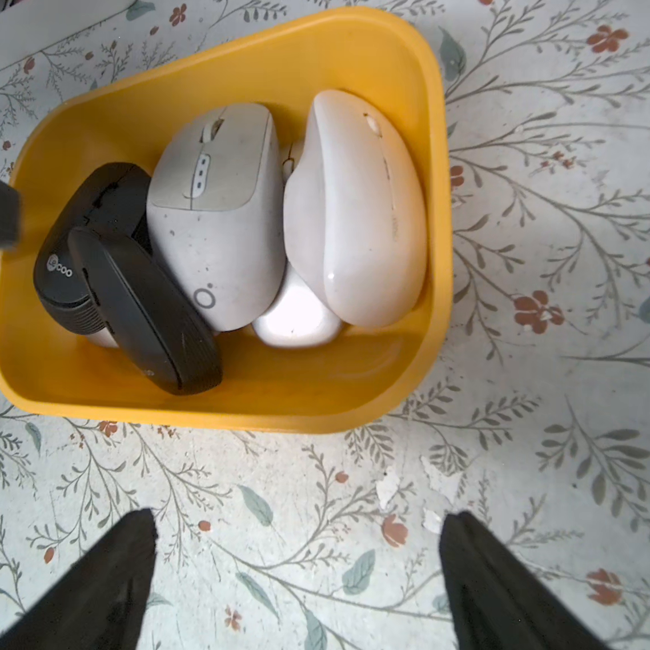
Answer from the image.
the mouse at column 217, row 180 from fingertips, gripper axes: Left by 1.6 inches / up by 2.3 inches / forward by 4.8 inches.
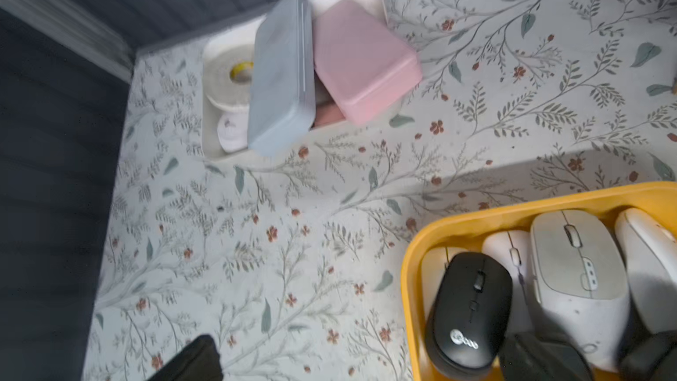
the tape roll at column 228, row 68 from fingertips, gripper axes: Left by 7.1 inches / up by 1.3 inches / forward by 14.7 inches.
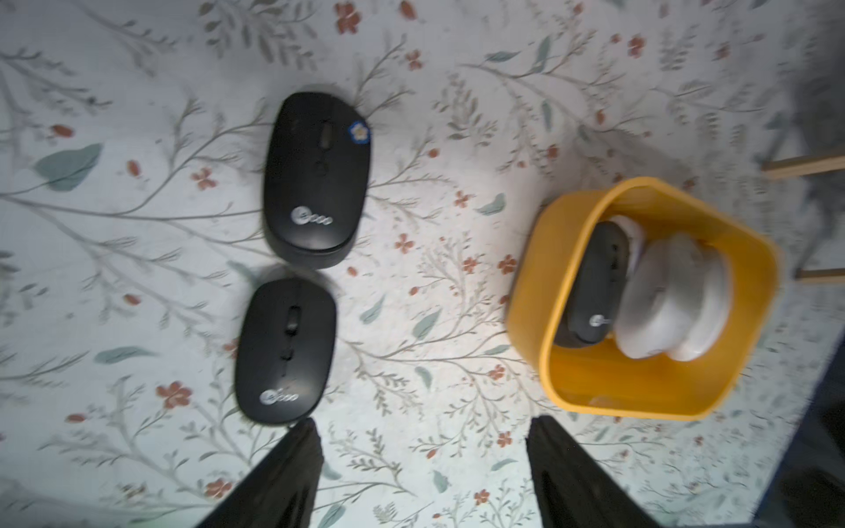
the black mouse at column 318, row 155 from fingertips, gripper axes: Left by 2.3 inches / up by 2.5 inches / forward by 4.3 inches.
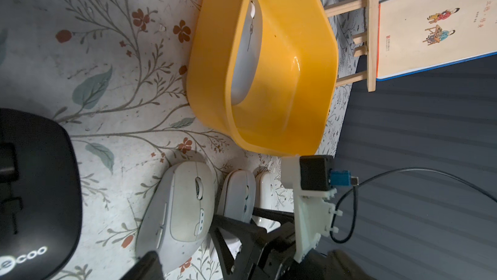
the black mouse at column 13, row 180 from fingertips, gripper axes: Left by 4.2 inches / up by 1.2 inches / forward by 0.7 inches.
